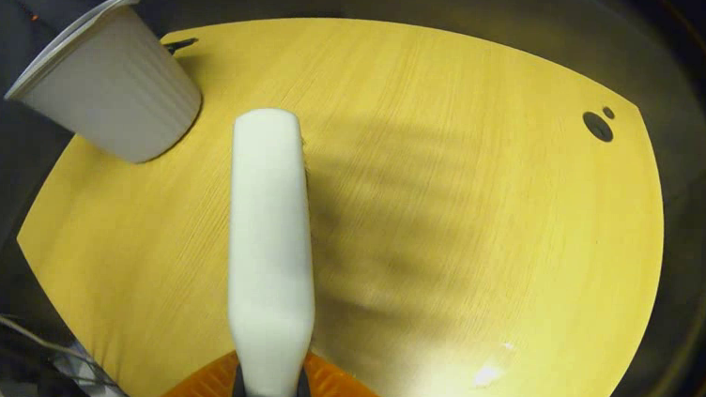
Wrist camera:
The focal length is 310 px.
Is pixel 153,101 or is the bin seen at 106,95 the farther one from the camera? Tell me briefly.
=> Looks like pixel 153,101.
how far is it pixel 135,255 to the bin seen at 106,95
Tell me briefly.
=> They're about 19 cm apart.
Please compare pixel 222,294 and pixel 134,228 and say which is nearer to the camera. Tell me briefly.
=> Pixel 222,294 sits closer.
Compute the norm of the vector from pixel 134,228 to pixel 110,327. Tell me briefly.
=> Approximately 13 cm.
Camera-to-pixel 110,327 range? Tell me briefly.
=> It's roughly 20 cm from the lens.
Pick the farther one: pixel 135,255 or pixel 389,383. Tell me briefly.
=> Pixel 135,255 is more distant.
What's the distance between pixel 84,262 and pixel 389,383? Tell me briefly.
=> Approximately 36 cm.
